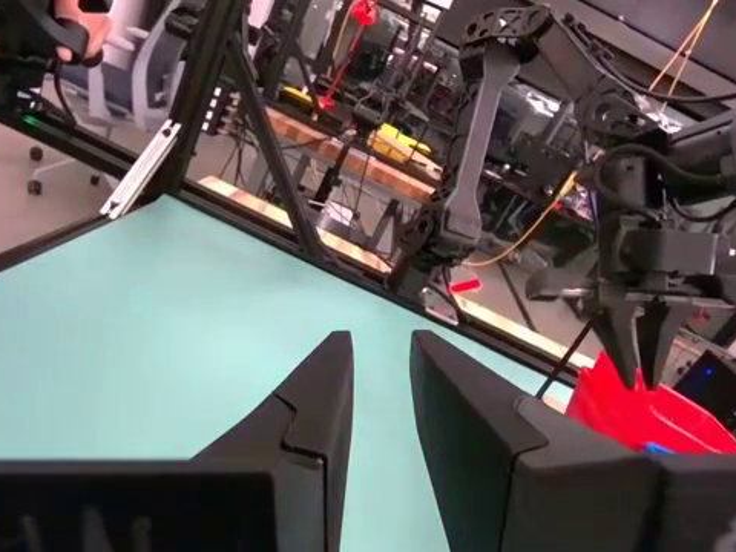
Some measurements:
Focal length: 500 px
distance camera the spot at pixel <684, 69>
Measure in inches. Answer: 130.2 in.
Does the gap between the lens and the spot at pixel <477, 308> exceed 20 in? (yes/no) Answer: Yes.
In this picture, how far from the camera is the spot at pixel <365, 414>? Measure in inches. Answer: 17.6 in.
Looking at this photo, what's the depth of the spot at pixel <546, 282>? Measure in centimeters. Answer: 45.1 cm.
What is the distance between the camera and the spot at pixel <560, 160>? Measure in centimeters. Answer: 337.1 cm.
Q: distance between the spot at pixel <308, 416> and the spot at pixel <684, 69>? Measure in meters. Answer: 4.060 m.
